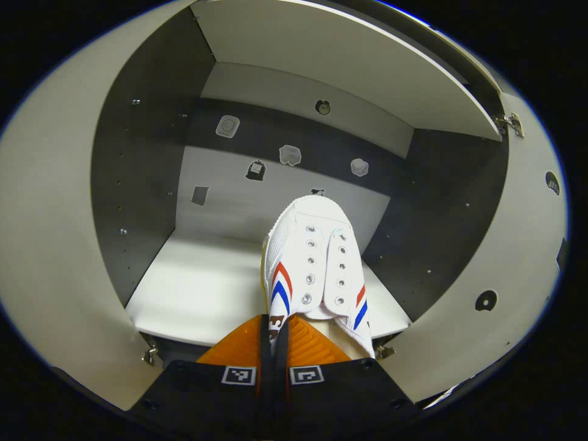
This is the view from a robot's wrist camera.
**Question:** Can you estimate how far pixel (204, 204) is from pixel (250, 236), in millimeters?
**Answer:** 134

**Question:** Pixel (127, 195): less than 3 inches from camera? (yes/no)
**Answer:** No

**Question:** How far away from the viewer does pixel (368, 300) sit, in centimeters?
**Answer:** 34.1

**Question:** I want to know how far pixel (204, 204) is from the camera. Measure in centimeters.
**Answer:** 35.6

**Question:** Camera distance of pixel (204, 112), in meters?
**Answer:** 0.274

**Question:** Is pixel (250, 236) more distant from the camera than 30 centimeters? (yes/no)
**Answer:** Yes

